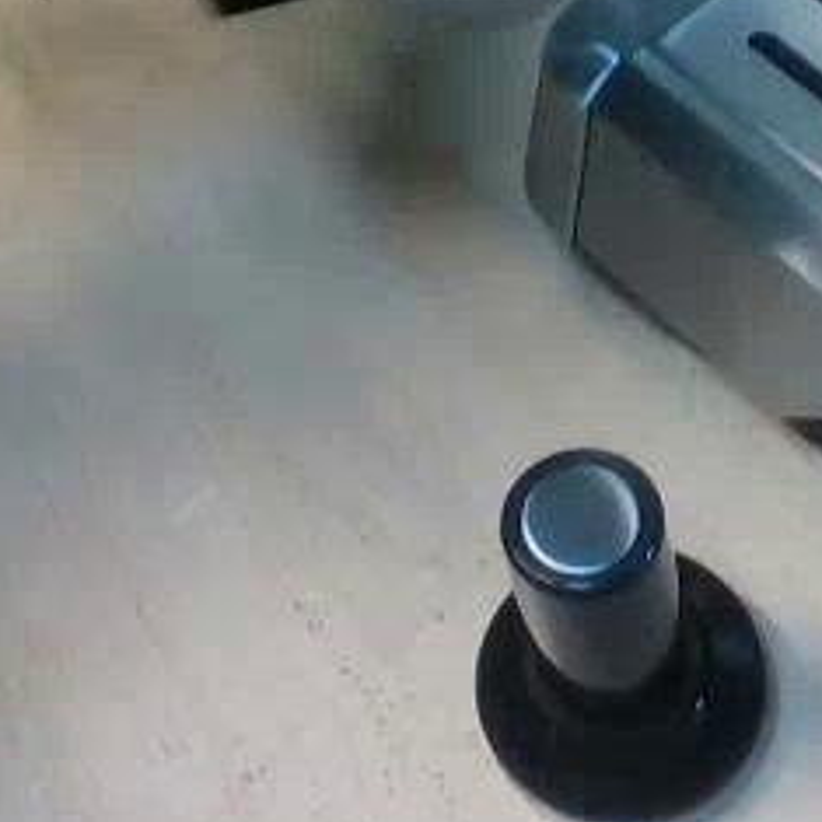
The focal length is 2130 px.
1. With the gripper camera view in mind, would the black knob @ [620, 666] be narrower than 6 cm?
Yes.
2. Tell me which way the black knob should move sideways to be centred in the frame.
Left.
